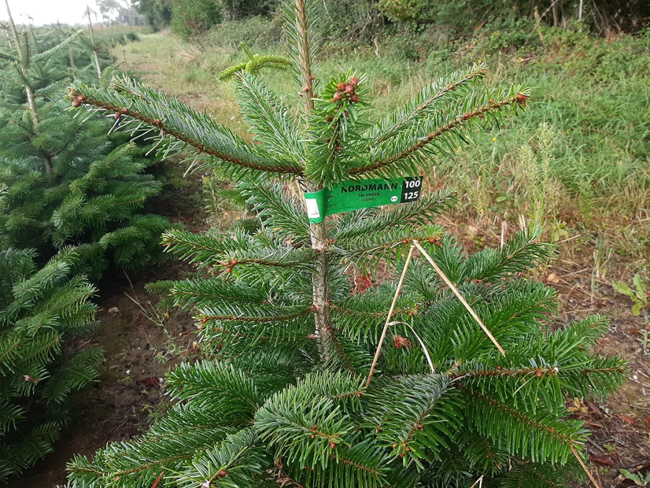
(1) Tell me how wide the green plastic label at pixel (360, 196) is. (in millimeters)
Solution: 26
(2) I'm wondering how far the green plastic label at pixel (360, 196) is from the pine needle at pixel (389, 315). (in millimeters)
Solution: 112
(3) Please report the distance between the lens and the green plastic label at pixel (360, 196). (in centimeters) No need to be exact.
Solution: 43
